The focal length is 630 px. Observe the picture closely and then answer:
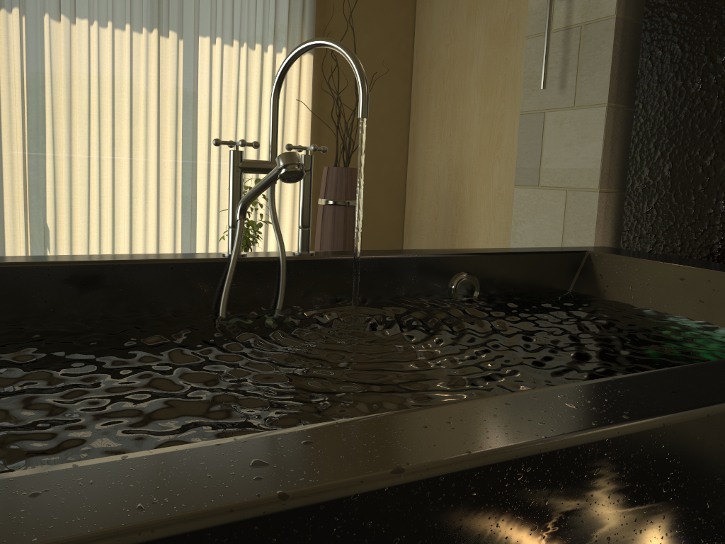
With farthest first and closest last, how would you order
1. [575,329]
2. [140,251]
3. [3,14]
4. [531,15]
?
[140,251] > [3,14] > [531,15] > [575,329]

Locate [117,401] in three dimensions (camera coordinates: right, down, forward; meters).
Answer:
(-0.31, 0.18, 0.79)

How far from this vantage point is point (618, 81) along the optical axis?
2286mm

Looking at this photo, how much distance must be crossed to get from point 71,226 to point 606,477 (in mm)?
3156

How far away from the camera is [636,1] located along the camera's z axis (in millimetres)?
2270

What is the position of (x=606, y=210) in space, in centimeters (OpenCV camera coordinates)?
(91, -19, 235)

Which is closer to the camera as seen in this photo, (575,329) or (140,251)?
(575,329)

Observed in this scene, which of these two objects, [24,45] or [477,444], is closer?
[477,444]

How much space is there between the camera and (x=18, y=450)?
0.65 metres

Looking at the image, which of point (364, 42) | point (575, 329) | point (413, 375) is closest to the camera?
point (413, 375)

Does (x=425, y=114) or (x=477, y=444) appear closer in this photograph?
(x=477, y=444)

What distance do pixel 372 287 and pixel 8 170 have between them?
2.33 metres

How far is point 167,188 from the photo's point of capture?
132 inches

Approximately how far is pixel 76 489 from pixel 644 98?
224cm

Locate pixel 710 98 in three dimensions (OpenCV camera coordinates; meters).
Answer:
(1.08, -0.51, 1.95)

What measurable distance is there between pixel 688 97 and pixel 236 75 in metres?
2.31

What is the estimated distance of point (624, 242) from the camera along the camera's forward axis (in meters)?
2.24

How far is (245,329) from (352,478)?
2.70 ft

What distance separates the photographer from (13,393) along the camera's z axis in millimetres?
813

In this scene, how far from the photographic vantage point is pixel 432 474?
0.40 meters

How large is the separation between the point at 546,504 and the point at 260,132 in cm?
329

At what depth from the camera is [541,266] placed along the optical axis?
5.73 ft

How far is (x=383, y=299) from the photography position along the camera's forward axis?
4.97 feet
